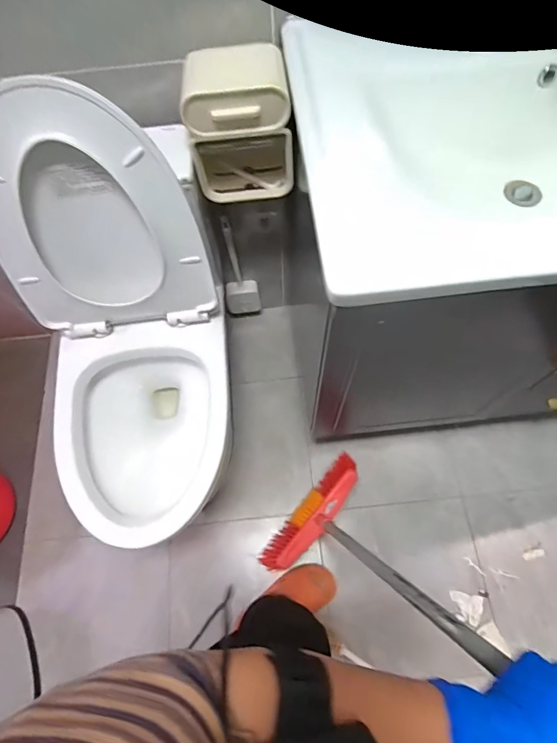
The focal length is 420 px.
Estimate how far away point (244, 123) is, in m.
0.70
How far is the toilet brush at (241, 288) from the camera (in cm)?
118.2
